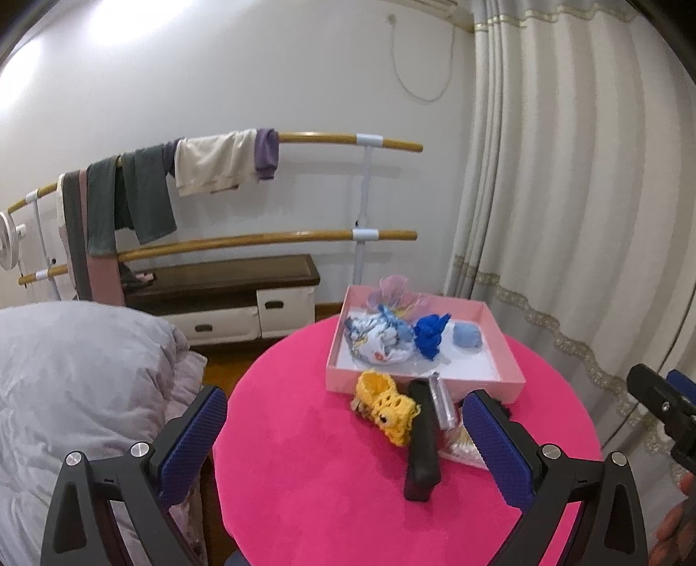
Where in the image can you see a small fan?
(4,241)

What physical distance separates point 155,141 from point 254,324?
1.186 meters

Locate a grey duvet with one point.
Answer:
(70, 382)

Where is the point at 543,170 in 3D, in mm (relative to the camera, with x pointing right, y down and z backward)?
(952, -577, -1068)

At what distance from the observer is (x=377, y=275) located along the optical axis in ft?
6.414

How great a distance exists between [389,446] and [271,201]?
4.813 ft

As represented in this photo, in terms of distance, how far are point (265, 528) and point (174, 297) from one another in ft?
4.347

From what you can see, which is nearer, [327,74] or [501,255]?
[327,74]

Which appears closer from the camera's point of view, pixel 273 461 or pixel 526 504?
pixel 526 504

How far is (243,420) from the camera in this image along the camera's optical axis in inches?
12.57

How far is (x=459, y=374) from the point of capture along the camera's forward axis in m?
0.418

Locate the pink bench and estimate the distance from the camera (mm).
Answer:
(324, 500), 229 mm

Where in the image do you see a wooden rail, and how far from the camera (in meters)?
(324, 139), 1.189 meters

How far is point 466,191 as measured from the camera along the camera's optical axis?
5.395ft

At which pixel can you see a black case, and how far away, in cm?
[422, 444], 24.3 cm

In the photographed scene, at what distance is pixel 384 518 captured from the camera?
211 millimetres

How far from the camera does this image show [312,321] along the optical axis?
1.515m

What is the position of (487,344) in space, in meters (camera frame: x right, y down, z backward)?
(0.263, 0.111, -0.478)

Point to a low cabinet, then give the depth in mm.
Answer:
(234, 300), 1372 mm

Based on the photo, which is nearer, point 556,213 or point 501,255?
point 556,213

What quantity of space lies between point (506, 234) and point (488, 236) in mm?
113

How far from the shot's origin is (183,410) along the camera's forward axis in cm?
50.3

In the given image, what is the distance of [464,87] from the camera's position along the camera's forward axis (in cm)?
145.4
